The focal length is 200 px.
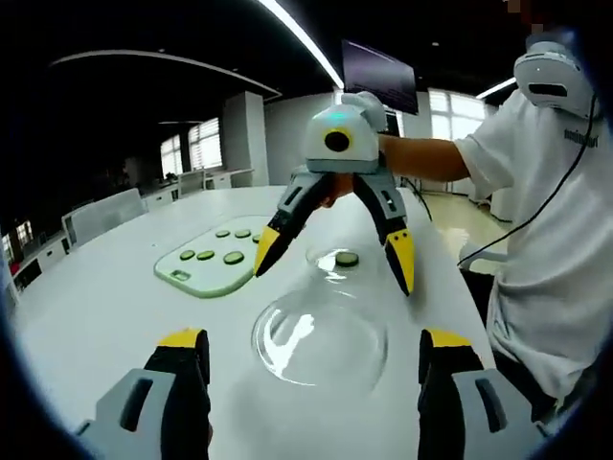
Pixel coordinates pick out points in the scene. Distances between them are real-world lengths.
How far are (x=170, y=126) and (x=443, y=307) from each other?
6029mm

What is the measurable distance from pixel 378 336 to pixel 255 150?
457.2 centimetres

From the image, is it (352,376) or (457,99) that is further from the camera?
(457,99)

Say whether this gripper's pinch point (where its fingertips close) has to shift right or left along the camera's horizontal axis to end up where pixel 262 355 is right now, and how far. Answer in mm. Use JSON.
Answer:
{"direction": "left", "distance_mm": 38}

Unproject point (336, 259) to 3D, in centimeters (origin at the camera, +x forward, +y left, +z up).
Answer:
(27.0, -3.3, -3.4)

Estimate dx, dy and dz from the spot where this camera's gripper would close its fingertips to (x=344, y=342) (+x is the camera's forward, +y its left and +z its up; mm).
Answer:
(26, -29, -40)

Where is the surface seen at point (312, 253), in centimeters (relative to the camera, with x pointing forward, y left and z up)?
(30.5, 0.0, -3.0)

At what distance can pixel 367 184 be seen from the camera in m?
0.19

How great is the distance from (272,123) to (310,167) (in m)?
5.42

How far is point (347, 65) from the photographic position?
0.67 metres

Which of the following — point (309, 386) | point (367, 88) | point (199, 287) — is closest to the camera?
point (309, 386)

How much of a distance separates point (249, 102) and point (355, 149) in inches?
184.14

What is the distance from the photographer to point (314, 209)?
0.740 feet

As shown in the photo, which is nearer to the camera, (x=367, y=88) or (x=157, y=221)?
(x=157, y=221)

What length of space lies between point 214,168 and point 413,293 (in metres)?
5.38

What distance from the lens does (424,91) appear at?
331.7 centimetres

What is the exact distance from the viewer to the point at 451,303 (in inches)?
6.68

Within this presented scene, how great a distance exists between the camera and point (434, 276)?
219 mm

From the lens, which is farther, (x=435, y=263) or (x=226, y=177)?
(x=226, y=177)

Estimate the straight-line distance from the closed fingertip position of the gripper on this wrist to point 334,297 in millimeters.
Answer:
89

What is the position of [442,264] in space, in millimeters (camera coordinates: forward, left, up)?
(239, -183, -44)

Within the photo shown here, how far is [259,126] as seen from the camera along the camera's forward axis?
4068 mm

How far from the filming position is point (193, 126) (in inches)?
170.52

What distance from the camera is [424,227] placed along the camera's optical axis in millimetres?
367

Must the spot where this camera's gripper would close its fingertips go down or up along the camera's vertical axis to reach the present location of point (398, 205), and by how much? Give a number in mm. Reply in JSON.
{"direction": "up", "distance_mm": 77}

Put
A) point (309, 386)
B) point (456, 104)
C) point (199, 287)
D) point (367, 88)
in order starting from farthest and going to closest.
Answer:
1. point (456, 104)
2. point (367, 88)
3. point (199, 287)
4. point (309, 386)

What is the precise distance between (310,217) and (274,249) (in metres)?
0.29
